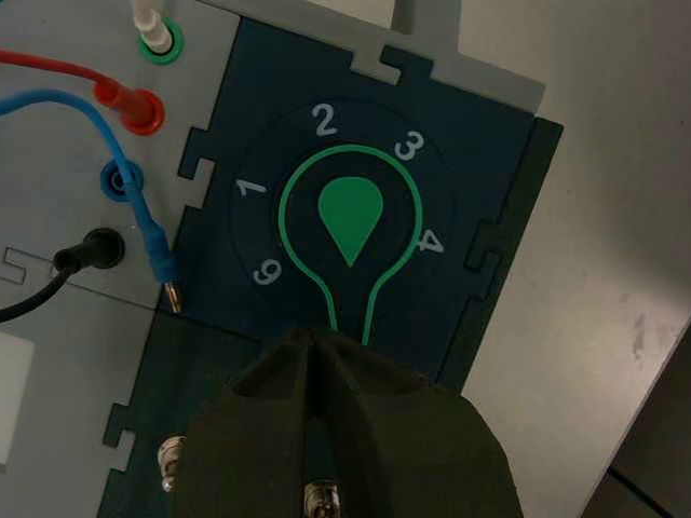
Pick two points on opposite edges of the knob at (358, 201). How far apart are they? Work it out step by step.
True size ≈ 4.4 cm
Opposite edges: (316, 283), (384, 153)
Size in the image = √((384 - 316)² + (283 - 153)²) = 147 px
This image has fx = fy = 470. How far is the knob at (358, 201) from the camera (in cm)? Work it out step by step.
Distance from the camera = focal length · true size / size in the image = 470 · 4.4 / 147 = 14.1 cm
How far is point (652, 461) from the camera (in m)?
0.358
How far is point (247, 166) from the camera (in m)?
0.151
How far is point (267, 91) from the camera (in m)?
0.148
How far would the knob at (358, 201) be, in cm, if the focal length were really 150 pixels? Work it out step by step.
Distance from the camera = focal length · true size / size in the image = 150 · 4.4 / 147 = 4.5 cm
